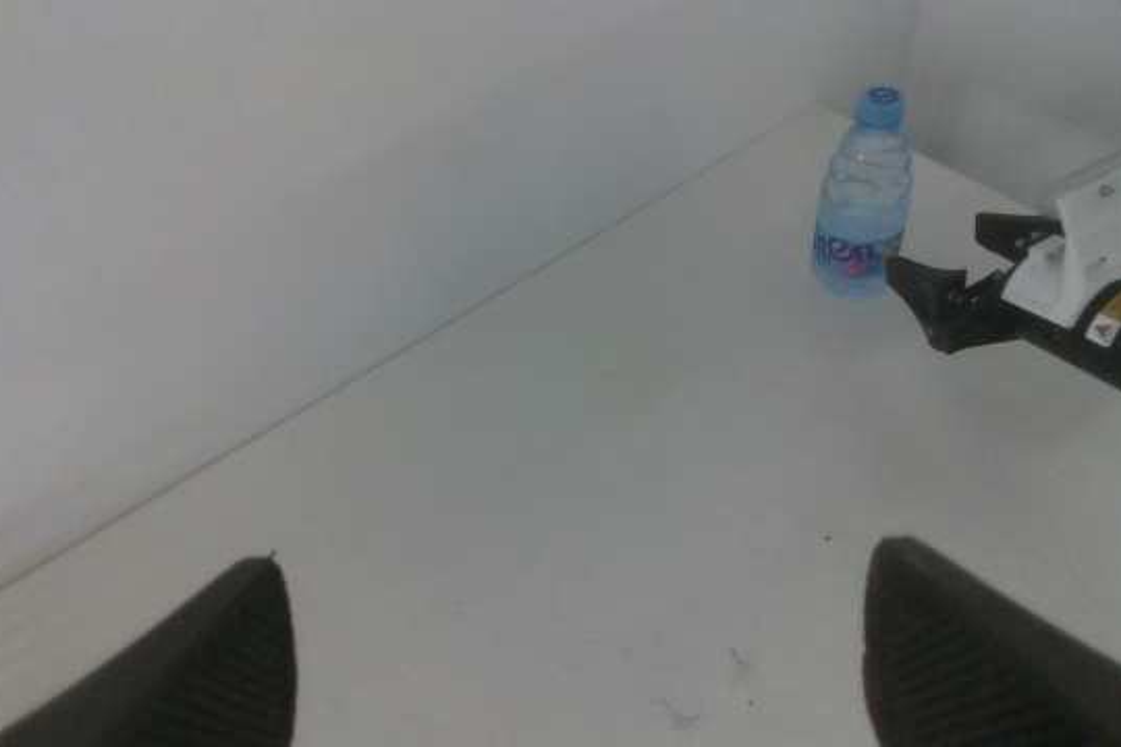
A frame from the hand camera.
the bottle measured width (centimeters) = 6.4
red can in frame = no
